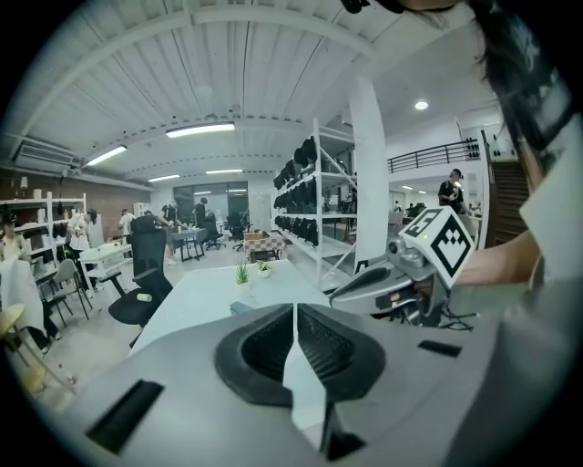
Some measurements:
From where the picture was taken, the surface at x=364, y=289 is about 158 mm away.
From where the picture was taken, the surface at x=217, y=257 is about 3327 mm away.
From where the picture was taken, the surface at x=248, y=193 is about 4818 mm away.
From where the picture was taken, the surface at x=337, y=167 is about 1302 mm away.
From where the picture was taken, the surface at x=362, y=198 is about 1327 mm away.
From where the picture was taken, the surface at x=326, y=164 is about 1387 mm away.
